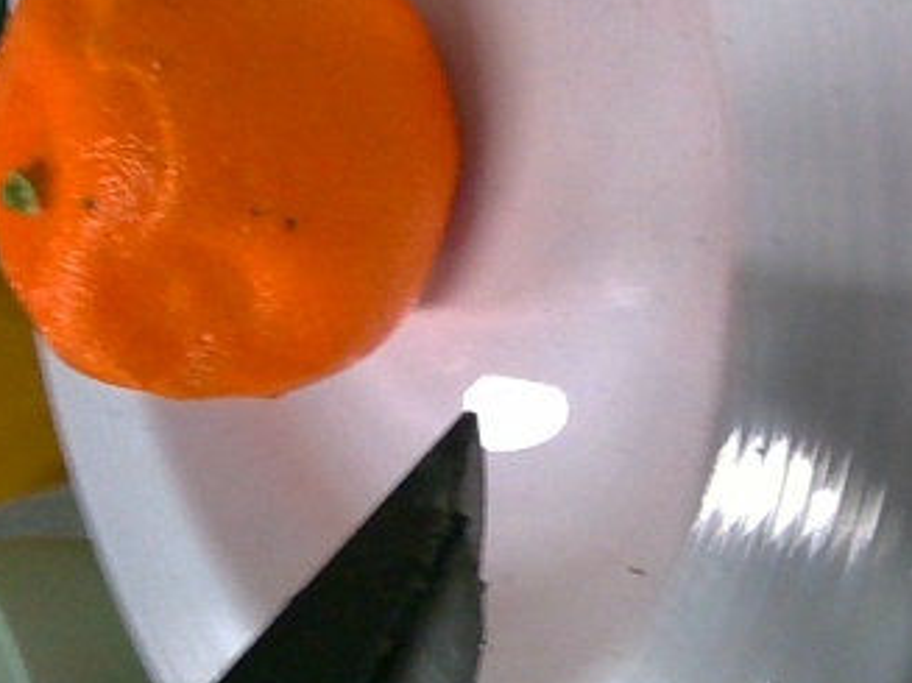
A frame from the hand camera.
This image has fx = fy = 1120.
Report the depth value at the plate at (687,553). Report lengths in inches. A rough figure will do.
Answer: roughly 5 in
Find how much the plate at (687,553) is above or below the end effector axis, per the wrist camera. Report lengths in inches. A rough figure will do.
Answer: 1 in down
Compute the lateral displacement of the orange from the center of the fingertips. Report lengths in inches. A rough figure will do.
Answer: 2 in left
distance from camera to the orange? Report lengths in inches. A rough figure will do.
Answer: roughly 6 in
